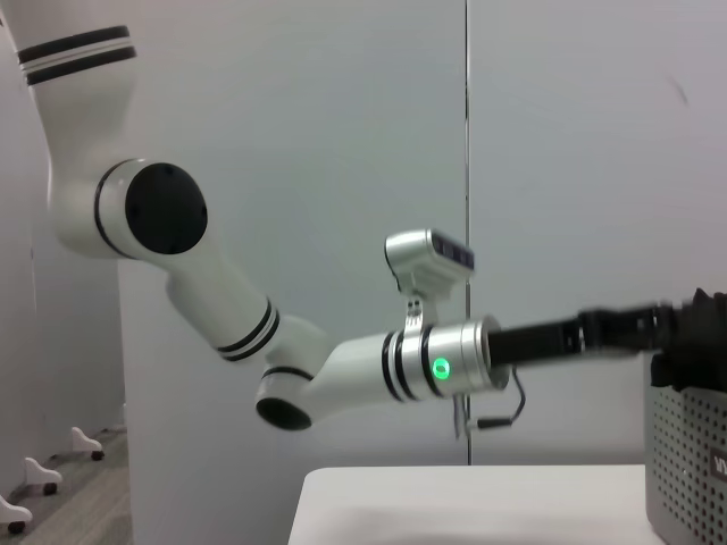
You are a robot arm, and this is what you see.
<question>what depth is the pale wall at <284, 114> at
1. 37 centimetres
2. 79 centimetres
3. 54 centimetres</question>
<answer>2</answer>
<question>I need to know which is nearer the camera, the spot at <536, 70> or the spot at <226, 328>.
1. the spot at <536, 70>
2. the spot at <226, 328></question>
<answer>2</answer>
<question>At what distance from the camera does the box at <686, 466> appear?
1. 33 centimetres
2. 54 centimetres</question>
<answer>2</answer>
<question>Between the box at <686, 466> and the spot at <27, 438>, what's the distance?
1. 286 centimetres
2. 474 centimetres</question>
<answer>1</answer>
